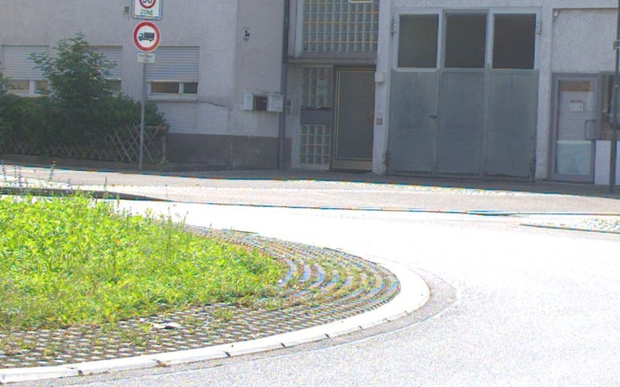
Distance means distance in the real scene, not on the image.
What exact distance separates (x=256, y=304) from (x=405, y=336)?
3.43 ft

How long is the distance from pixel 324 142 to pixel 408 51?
2.89 meters

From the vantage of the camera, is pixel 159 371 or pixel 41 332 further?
pixel 41 332

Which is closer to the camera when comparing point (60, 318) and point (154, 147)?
point (60, 318)

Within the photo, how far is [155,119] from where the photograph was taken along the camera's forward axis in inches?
1723

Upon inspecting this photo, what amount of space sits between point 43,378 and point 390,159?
112 feet

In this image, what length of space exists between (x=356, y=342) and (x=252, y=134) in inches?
1271

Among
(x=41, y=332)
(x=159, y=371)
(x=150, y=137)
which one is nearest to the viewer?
(x=159, y=371)

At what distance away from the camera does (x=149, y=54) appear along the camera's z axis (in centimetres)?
4621

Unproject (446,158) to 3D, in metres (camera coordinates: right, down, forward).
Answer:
(2.71, -0.68, 43.97)

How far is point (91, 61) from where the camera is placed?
146 feet

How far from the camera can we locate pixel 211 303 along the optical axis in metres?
13.3

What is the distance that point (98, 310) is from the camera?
40.5 feet

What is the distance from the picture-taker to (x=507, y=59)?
43.1m

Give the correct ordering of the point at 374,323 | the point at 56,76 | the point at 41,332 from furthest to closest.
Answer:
1. the point at 56,76
2. the point at 374,323
3. the point at 41,332

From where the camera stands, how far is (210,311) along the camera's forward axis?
1304cm

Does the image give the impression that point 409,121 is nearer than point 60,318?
No

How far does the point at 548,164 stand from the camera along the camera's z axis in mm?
42534

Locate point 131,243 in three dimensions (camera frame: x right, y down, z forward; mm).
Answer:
(-1196, 329, 14872)

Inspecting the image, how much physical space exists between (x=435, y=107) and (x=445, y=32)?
210 centimetres

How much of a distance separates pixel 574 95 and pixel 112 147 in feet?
30.6

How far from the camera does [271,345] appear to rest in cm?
1196

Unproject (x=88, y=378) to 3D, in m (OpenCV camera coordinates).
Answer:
(-1.06, 0.88, 10.68)
